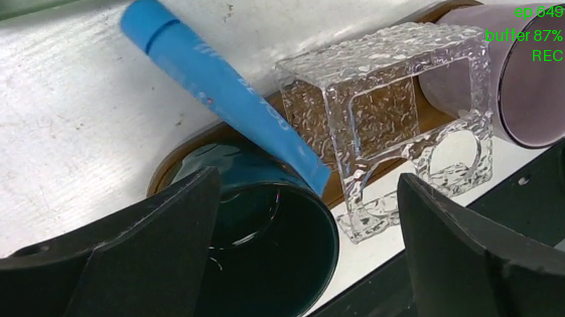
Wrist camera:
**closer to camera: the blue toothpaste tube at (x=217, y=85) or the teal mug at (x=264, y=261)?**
blue toothpaste tube

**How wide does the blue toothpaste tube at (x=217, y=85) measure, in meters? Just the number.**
0.024

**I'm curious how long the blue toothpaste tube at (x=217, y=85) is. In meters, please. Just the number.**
0.151

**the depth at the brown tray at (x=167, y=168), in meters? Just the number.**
0.247

